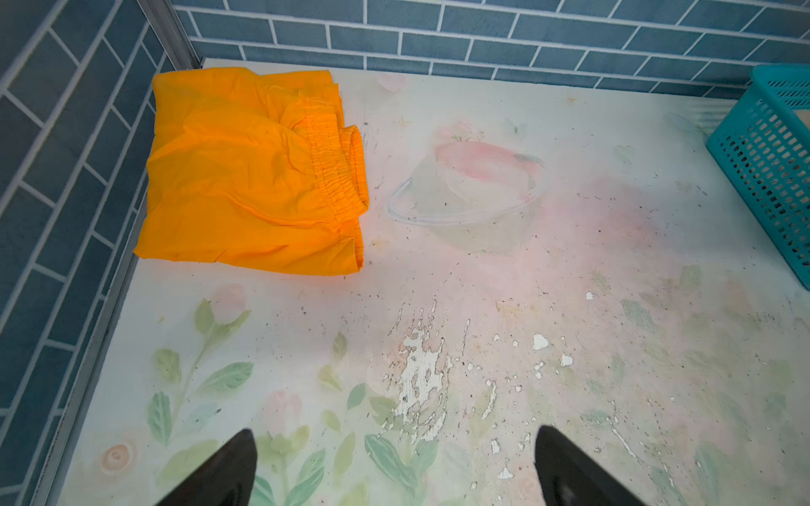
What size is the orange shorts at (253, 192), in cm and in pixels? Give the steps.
Actual size ~ 24.9 cm
Endpoints: (247, 267), (265, 75)
Size in the image = sqrt((265 - 247)**2 + (267 - 75)**2) = 193 px
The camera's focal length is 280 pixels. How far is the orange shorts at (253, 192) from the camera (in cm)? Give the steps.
Depth = focal length * actual size / size in the image = 280 * 24.9 / 193 = 36.1 cm
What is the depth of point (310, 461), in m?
0.277
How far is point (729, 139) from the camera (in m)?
0.491
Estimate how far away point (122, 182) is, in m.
0.388
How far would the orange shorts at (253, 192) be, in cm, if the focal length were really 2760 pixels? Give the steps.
Depth = focal length * actual size / size in the image = 2760 * 24.9 / 193 = 356.1 cm
